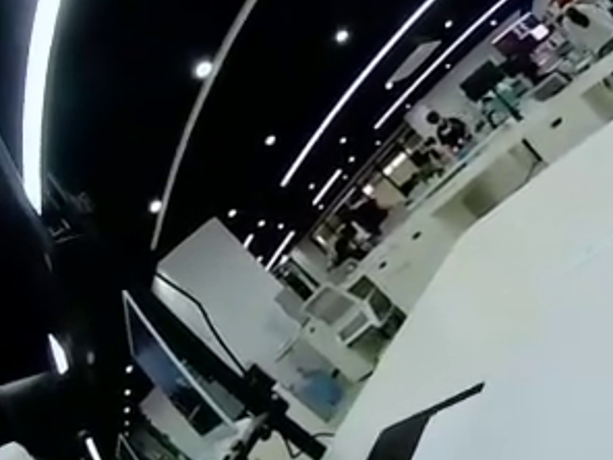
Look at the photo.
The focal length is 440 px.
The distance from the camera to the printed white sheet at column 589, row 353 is 9.8 in.
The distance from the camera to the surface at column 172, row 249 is 197.9 in.
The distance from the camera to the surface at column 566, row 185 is 26.3 in.
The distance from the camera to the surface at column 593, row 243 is 15.8 in.
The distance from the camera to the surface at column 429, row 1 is 176.7 in.
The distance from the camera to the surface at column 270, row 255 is 228.8 in.
